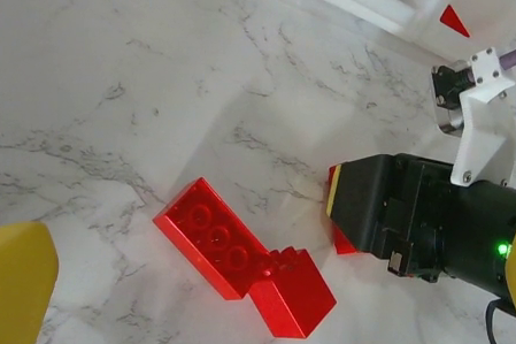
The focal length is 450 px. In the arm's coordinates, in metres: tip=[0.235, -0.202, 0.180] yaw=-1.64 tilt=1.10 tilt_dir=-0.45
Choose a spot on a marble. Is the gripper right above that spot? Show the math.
Marble: at (100, 63)
Going straight down, the gripper lands at: (73, 290)
Gap right in the picture ≈ -0.011 m, after correcting for the viewing angle (in raw pixels, the point is right of the landing spot)
Gap up in the picture ≈ 0.126 m
Picture right, in the arm's axes = (cos(yaw), sin(yaw)) = (cos(-1.64), sin(-1.64)) = (-0.069, -0.998)
Picture up, in the arm's axes = (-sin(yaw), cos(yaw)) = (0.998, -0.069)
Move = gap right · picture right + gap up · picture up = -0.011 · (-0.069, -0.998) + 0.126 · (0.998, -0.069) = (0.127, 0.002) m
New position = tip + move = (0.235, -0.202) + (0.127, 0.002) = (0.362, -0.200) m
Distance to move = √(0.127² + 0.002²) = 0.127 m
Lined up (within 0.02 m)? 0.127 ≥ 0.02, so no
